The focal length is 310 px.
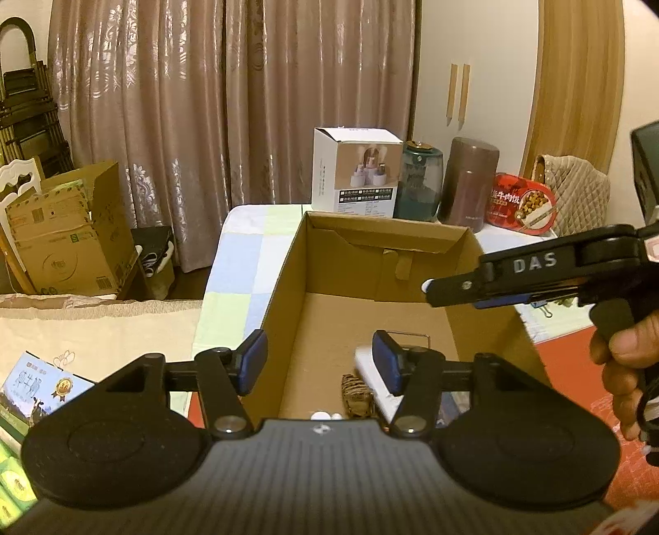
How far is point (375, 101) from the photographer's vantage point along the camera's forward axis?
132.0cm

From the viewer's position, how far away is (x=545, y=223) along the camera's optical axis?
60.2cm

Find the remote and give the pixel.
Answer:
(365, 366)

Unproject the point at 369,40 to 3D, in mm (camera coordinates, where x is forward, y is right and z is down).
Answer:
(1119, 217, -1001)

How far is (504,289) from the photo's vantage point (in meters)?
0.127

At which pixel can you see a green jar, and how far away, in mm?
[418,181], 568 mm

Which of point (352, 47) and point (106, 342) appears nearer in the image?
point (106, 342)

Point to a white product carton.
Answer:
(356, 177)

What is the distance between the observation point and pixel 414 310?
417mm

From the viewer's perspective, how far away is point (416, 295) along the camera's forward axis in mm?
421

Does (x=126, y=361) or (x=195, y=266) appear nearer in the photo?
(x=126, y=361)

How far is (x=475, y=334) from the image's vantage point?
30.9cm

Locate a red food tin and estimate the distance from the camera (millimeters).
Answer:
(521, 204), 612 millimeters

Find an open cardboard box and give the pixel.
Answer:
[288,288]

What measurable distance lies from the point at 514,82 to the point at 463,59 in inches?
11.84

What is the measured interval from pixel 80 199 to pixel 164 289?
0.776 metres

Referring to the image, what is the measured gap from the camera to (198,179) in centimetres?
142.0

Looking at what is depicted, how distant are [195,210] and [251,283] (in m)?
1.223

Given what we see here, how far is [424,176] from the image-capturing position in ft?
1.846

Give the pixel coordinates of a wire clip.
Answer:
(408, 336)

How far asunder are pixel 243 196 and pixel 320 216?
1.127 metres

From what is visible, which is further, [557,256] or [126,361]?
[126,361]

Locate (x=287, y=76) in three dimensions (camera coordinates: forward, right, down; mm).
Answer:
(1225, -157, -848)
